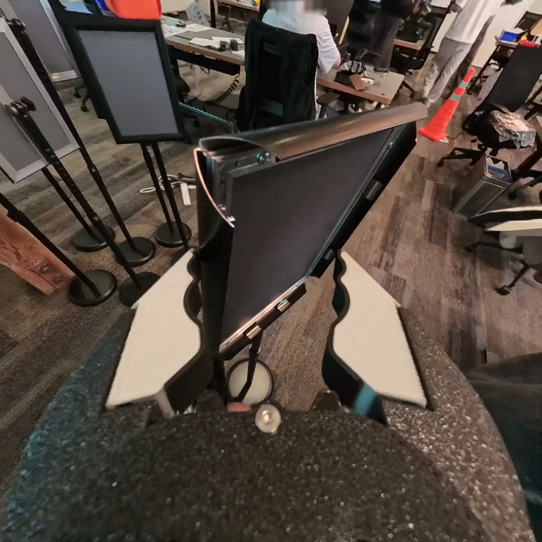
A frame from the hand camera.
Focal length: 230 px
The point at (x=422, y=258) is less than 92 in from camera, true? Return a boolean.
True
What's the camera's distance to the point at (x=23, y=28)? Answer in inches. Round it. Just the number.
28
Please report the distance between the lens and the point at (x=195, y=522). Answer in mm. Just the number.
38
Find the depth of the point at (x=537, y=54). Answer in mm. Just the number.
2024
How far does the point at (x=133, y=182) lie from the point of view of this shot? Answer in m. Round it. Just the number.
1.94
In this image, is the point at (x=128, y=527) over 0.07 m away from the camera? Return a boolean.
False
